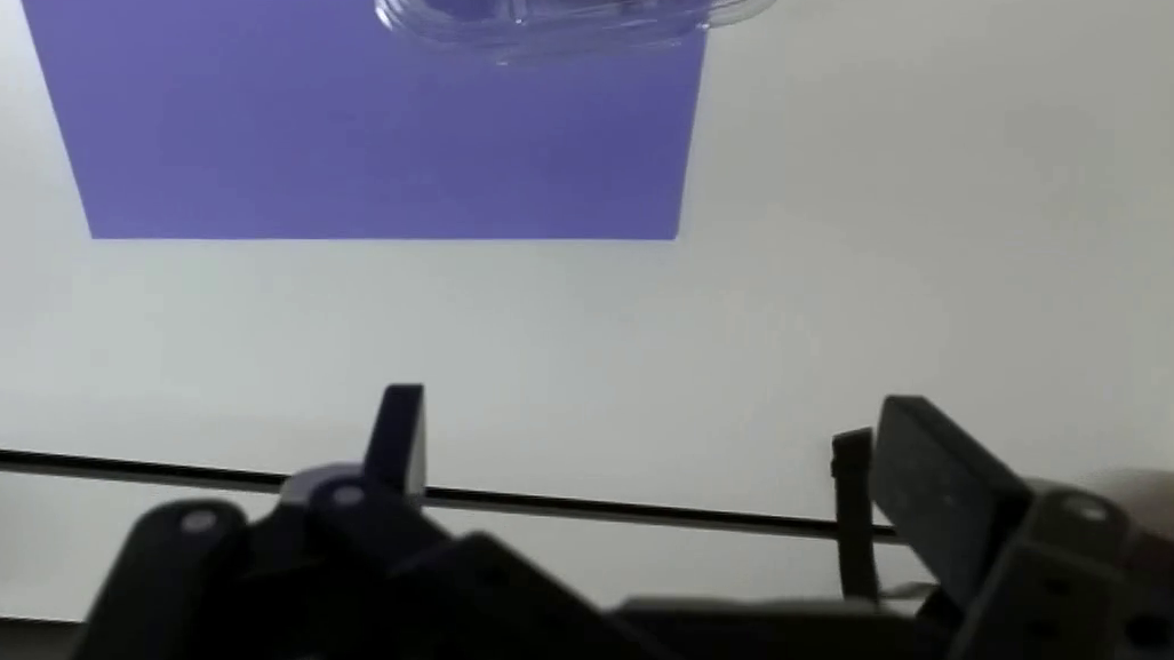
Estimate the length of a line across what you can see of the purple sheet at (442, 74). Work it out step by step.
True span: about 32.8 cm
Edges: (46, 74), (699, 74)
Apparent span = 699 - 46 = 653 px
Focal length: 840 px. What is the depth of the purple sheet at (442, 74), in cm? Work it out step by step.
Distance from the camera = focal length * true span / apparent span = 840 * 32.8 / 653 = 42.2 cm
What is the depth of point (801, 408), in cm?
56.2
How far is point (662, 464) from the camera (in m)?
0.585
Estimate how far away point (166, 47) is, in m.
0.412
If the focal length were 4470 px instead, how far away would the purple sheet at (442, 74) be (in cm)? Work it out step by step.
Distance from the camera = focal length * true span / apparent span = 4470 * 32.8 / 653 = 224.5 cm
